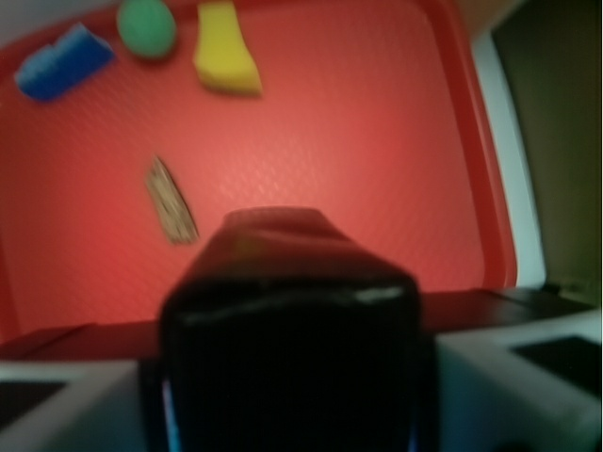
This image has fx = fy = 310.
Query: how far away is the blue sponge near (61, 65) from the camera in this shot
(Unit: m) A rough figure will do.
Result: About 0.21 meters
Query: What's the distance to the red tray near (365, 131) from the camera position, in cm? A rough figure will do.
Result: About 24 centimeters
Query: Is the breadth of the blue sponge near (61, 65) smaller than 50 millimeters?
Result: Yes
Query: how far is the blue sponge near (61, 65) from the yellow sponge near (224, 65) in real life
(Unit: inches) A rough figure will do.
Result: About 5 inches
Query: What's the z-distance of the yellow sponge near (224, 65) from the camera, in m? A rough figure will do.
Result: About 0.21 meters
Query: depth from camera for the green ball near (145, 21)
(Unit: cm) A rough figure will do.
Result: About 20 centimeters
